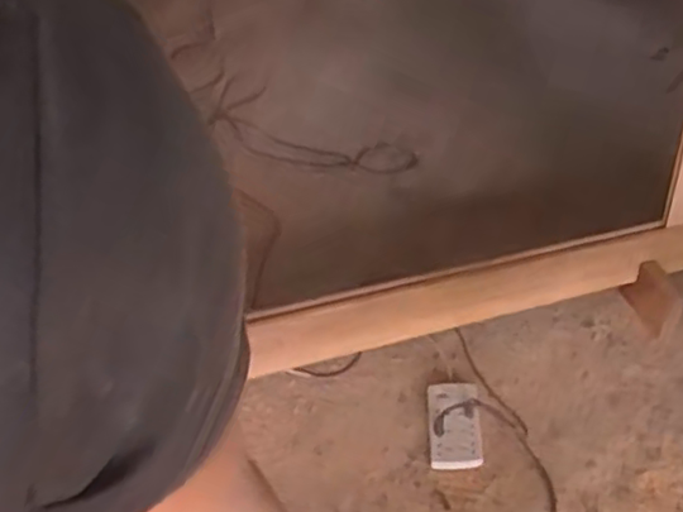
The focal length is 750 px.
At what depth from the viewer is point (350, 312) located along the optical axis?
1.676m

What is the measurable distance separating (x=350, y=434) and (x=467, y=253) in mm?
673

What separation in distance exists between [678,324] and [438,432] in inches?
26.89

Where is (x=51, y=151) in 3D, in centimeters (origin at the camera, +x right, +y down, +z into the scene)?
(-5.0, -1.9, 14.2)

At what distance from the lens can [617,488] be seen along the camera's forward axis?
1.525 meters

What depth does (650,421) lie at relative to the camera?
1607 mm

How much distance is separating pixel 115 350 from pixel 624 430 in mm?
1636

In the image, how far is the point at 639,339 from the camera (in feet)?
5.806

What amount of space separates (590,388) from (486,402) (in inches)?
10.75

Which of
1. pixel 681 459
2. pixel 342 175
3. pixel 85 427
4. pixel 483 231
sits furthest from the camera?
pixel 342 175

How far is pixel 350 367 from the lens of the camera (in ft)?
5.918

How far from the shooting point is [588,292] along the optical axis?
5.850 feet

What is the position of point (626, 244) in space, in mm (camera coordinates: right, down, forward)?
(686, -25, 1714)

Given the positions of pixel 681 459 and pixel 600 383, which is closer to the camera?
pixel 681 459

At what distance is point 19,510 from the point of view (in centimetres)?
17.2

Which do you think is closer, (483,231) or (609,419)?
(609,419)

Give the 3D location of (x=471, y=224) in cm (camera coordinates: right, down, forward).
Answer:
(37.6, -9.0, 212.2)

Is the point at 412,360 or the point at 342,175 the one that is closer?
the point at 412,360

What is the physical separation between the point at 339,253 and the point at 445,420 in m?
0.755

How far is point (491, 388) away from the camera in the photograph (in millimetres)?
1728

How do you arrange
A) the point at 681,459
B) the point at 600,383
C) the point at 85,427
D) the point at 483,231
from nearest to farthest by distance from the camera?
the point at 85,427 → the point at 681,459 → the point at 600,383 → the point at 483,231

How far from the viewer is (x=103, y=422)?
17.9 centimetres

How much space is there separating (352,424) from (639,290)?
2.522 feet
